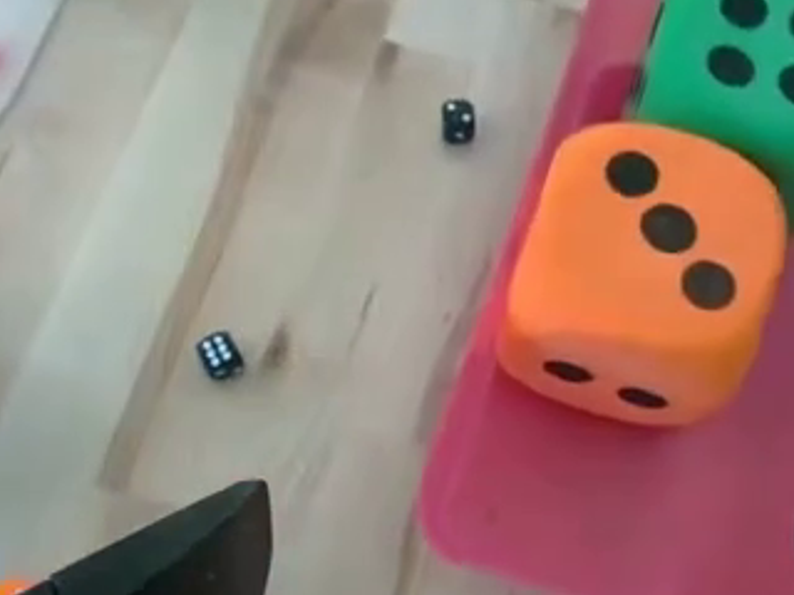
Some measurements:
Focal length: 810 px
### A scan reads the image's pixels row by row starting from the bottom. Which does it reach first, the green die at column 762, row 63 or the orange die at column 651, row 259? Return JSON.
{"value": "the orange die"}

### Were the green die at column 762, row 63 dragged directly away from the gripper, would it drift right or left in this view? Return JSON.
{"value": "right"}

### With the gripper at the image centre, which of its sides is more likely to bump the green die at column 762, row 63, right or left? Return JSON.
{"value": "right"}

